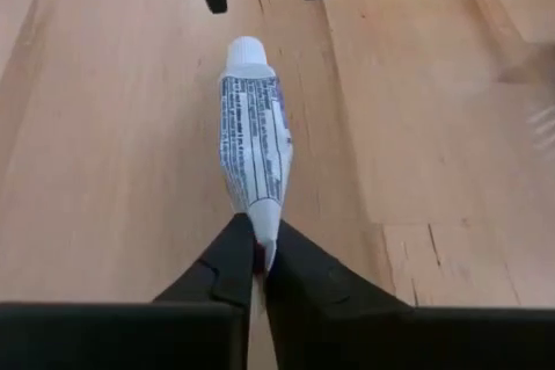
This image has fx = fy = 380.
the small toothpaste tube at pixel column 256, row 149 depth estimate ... 10.5 cm
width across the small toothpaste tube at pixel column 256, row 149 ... 2.0 cm
